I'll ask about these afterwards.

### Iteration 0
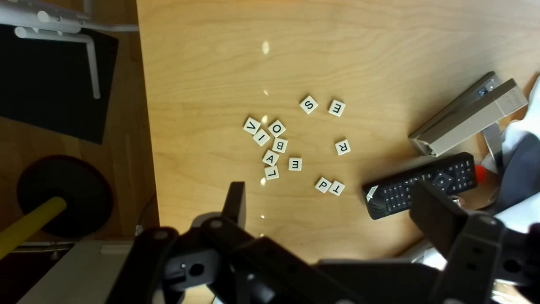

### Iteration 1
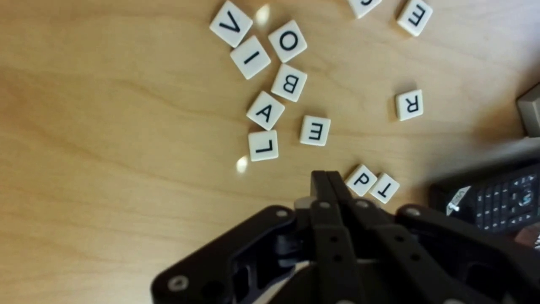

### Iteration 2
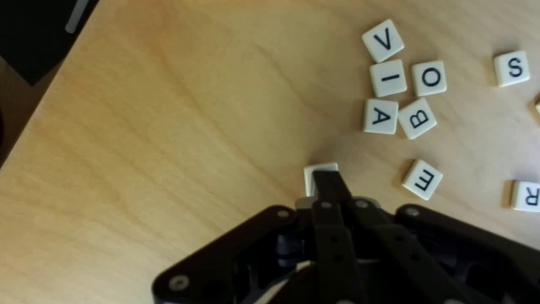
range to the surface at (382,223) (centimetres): 11.2
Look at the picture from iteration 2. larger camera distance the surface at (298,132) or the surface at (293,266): surface at (298,132)
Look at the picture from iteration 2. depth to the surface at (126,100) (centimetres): 16.4
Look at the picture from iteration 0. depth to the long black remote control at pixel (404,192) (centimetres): 44.3
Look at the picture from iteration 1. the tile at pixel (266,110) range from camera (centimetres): 19.6
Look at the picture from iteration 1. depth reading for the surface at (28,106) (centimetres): 16.9
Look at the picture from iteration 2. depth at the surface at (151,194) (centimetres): 16.8
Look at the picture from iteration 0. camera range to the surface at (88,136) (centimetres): 122.2
